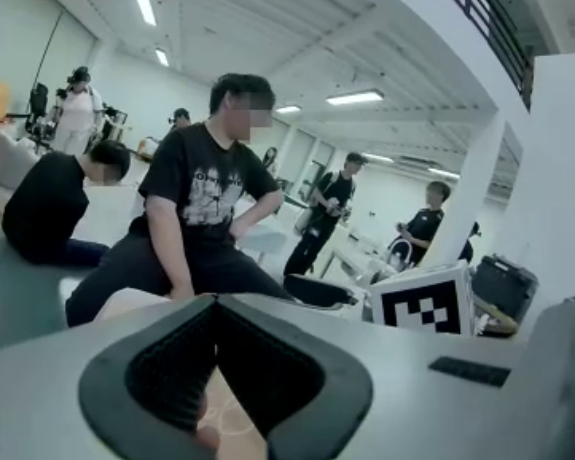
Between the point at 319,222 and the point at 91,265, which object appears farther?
the point at 319,222

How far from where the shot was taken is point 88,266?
1074 mm

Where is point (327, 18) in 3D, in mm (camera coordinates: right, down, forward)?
(566, -2108, 1961)

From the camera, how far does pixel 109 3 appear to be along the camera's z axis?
6.685 feet

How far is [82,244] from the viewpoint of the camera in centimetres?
101.2

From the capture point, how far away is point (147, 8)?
5.713 feet

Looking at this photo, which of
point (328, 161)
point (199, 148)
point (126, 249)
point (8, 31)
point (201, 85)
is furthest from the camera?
point (328, 161)

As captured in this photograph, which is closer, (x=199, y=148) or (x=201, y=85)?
(x=199, y=148)

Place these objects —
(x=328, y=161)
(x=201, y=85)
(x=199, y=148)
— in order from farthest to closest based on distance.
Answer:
(x=328, y=161) > (x=201, y=85) > (x=199, y=148)

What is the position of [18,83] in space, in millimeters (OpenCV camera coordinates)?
(-3698, -1960, 1557)

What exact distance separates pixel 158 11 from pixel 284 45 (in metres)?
2.058

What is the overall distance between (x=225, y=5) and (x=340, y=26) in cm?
139.8

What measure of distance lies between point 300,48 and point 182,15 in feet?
6.029

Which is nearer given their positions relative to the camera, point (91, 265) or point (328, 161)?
point (91, 265)

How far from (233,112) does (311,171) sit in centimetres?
449.4

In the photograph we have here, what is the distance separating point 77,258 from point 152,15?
3.048m

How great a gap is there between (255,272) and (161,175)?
459 mm

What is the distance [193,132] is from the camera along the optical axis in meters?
0.710

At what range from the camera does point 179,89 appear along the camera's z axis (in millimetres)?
3918

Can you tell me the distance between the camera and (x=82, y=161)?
0.825 metres

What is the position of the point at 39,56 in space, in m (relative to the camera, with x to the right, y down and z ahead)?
(-3.574, -2.517, 1.680)

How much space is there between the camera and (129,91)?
352.2 cm

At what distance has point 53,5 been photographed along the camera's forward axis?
135.6cm
